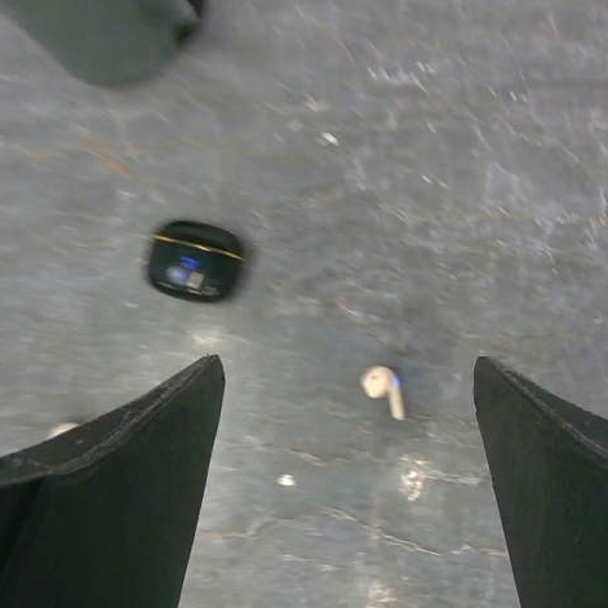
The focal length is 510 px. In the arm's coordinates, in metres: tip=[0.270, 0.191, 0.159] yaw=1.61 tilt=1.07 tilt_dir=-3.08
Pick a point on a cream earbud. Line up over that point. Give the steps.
Cream earbud: pixel (380, 382)
Where the gripper would land: (360, 385)
Error right in the picture ≈ 0.011 m
Error up in the picture ≈ 0.002 m
Picture right, in the arm's axes = (cos(yaw), sin(yaw)) = (cos(1.61), sin(1.61)) = (-0.039, 0.999)
Picture up, in the arm's axes = (-sin(yaw), cos(yaw)) = (-0.999, -0.039)
Move = error right · picture right + error up · picture up = 0.011 · (-0.039, 0.999) + 0.002 · (-0.999, -0.039) = (-0.002, 0.011) m
New position = tip + move = (0.270, 0.191) + (-0.002, 0.011) = (0.268, 0.202) m
Length of the move = √((-0.002)² + 0.011²) = 0.011 m
Lined up before the move (within 0.02 m)? 0.011 < 0.02, so yes
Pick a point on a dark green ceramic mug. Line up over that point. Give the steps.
Dark green ceramic mug: pixel (114, 36)
Where the gripper would land: (360, 385)
Error right in the picture ≈ -0.132 m
Error up in the picture ≈ 0.186 m
Picture right, in the arm's axes = (cos(yaw), sin(yaw)) = (cos(1.61), sin(1.61)) = (-0.039, 0.999)
Picture up, in the arm's axes = (-sin(yaw), cos(yaw)) = (-0.999, -0.039)
Move = error right · picture right + error up · picture up = -0.132 · (-0.039, 0.999) + 0.186 · (-0.999, -0.039) = (-0.181, -0.139) m
New position = tip + move = (0.270, 0.191) + (-0.181, -0.139) = (0.089, 0.052) m
Length of the move = √((-0.181)² + (-0.139)²) = 0.228 m
Lined up before the move (within 0.02 m)? 0.228 ≥ 0.02, so no
